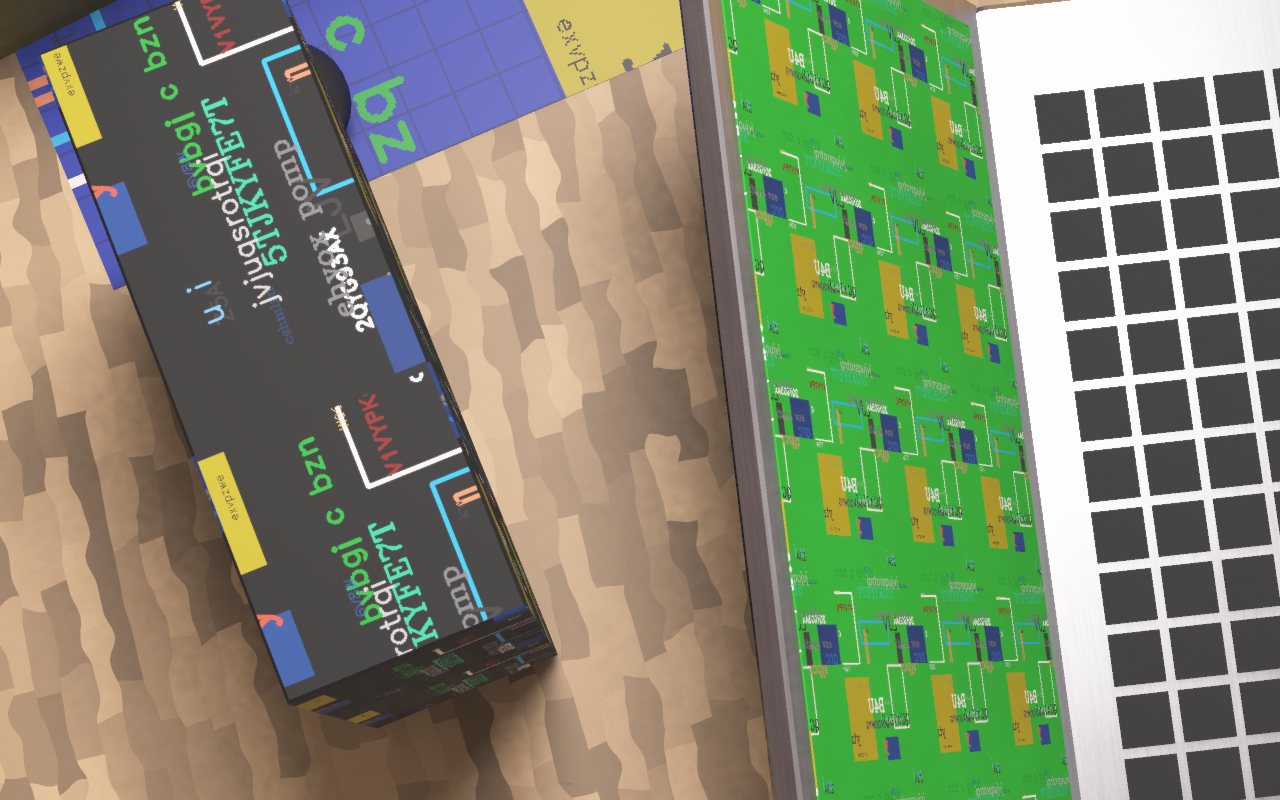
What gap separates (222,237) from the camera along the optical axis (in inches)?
25.67

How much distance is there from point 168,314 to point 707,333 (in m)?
0.252

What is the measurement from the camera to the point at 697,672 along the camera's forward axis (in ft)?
2.782

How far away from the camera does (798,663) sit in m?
0.668

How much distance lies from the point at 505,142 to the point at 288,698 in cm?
28.4

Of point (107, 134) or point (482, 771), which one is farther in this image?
point (482, 771)

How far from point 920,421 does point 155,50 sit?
0.240 meters

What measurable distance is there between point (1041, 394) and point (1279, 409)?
0.074 meters

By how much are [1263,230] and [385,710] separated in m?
0.312

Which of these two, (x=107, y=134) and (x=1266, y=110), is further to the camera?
(x=1266, y=110)

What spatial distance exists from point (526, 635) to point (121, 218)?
15.7 centimetres

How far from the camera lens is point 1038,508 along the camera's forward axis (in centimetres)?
84.0

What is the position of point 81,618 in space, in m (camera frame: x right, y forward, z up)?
(-0.174, 0.851, -0.068)

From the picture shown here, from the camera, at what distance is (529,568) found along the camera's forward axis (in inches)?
33.58

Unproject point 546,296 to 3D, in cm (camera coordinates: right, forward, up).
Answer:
(-3.0, 86.6, 3.3)

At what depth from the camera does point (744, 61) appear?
69.8cm

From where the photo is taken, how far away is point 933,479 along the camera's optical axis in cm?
76.6

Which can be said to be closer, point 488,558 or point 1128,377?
point 488,558

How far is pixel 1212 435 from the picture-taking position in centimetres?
84.6

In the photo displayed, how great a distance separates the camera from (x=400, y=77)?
0.876 m

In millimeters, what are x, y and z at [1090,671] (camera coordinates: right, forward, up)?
(138, 836, -83)
